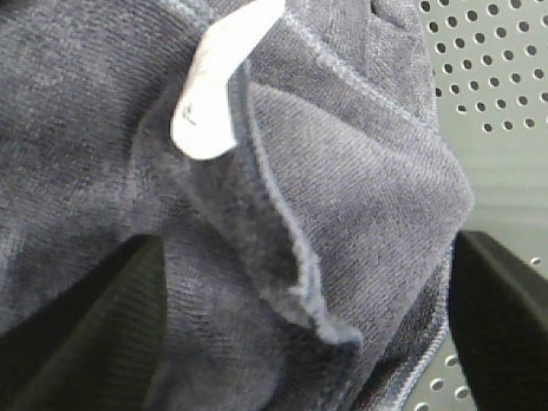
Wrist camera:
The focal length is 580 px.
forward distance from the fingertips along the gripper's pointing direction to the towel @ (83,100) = 3 cm
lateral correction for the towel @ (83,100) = 5 cm left
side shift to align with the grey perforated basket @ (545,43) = 10 cm right
